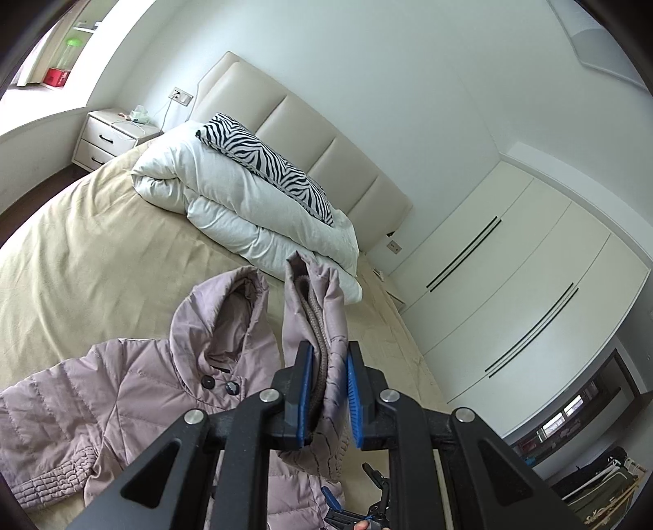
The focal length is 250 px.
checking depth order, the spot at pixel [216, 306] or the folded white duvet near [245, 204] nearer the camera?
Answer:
The spot at pixel [216, 306].
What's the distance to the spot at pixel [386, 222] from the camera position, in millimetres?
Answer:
About 1991 mm.
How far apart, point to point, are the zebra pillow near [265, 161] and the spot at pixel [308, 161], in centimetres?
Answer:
About 86 cm.
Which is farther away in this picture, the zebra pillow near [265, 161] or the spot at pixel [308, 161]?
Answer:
The spot at pixel [308, 161].
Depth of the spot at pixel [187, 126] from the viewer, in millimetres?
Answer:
About 660 mm.
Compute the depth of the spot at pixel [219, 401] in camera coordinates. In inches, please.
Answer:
About 15 in.
